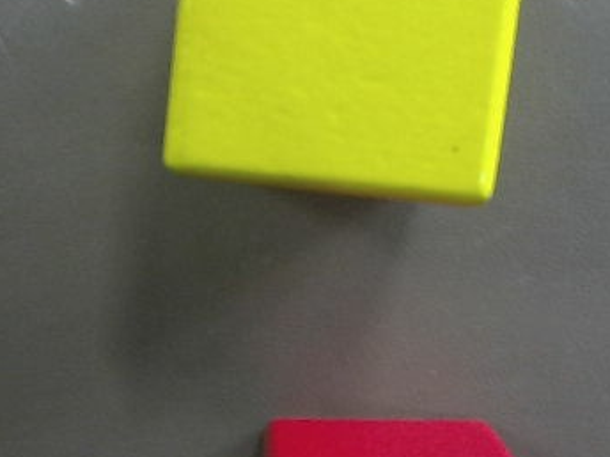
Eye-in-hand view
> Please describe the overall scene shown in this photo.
A bright yellow block with rounded edges extends beyond the top of the view, and part of a red or pinkish-red object is visible at the bottom. Both appear against a plain grey surface, with soft shadows and a faint reddish tint between them.
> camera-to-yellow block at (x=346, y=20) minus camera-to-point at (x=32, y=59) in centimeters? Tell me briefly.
Depth difference is -4.6 centimeters.
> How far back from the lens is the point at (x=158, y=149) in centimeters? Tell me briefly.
The camera is 16.7 centimeters from the point at (x=158, y=149).
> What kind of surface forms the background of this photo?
The background is a plain, smooth grey surface.
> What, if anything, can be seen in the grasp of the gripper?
No gripper fingers are visible, so this cannot be determined.
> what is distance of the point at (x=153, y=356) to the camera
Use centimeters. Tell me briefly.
It's about 17.3 centimeters away.
